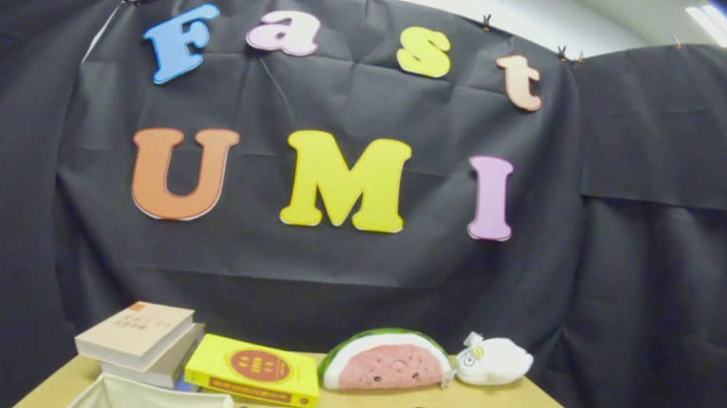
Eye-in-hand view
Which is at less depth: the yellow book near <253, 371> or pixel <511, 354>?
the yellow book near <253, 371>
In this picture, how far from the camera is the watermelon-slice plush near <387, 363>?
around 600 millimeters
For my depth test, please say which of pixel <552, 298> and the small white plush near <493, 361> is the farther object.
pixel <552, 298>
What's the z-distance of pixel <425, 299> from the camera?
around 957 millimeters
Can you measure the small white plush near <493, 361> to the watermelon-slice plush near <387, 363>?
around 257 millimeters
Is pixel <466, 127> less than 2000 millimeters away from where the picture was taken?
yes
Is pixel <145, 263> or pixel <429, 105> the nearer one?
pixel <145, 263>
